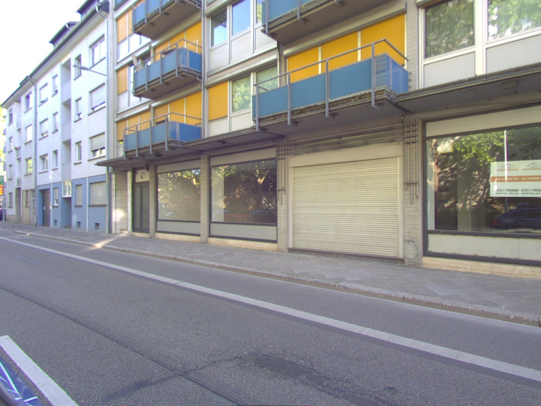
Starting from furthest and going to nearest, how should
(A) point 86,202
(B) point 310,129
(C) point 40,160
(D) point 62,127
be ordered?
(C) point 40,160 → (D) point 62,127 → (A) point 86,202 → (B) point 310,129

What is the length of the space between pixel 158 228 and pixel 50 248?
4323mm

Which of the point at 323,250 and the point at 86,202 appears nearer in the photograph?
the point at 323,250

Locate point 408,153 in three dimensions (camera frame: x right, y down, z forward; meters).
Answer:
(3.26, -1.13, 7.94)

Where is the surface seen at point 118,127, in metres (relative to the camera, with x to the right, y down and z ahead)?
(-8.24, -4.02, 18.35)

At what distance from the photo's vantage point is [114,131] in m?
18.6

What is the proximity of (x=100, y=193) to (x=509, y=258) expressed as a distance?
19.9 meters

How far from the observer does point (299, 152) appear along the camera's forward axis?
10249mm

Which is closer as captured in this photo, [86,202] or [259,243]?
[259,243]

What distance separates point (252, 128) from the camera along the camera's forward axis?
33.2 feet

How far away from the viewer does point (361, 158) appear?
29.0ft

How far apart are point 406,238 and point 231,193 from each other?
12585mm

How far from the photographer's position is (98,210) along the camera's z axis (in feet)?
65.6

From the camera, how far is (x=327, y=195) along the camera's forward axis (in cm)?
957

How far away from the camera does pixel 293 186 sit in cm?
1040

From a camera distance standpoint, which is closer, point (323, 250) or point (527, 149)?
point (323, 250)

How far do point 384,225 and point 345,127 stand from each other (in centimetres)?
274

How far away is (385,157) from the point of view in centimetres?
845

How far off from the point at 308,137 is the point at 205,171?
500cm

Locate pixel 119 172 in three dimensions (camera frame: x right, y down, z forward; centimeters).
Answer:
(-831, -166, 1860)

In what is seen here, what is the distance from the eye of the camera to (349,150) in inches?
358

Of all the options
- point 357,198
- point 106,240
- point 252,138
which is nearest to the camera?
point 357,198

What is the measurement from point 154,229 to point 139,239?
1141 mm
